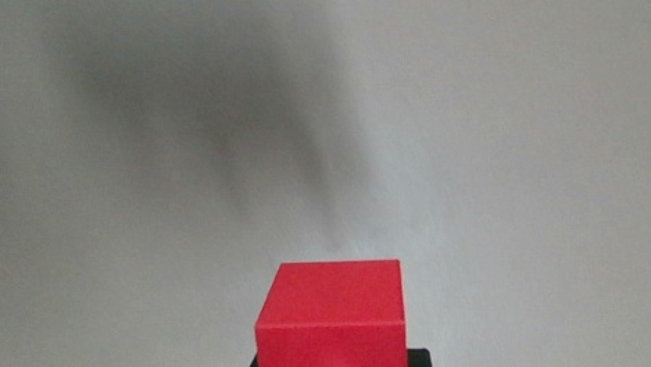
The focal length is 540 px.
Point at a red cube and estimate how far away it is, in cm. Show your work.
Position in the image: (329, 328)
Opposite edges: (259, 357), (406, 352)
Size in the image = √((406 − 259)² + (357 − 352)²) = 147 px
Actual size ≈ 3.6 cm
Depth = focal length × actual size ÷ size in the image = 540 × 3.6 ÷ 147 = 13.2 cm
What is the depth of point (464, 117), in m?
0.294
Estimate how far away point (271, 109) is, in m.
0.279
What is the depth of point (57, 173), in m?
0.267
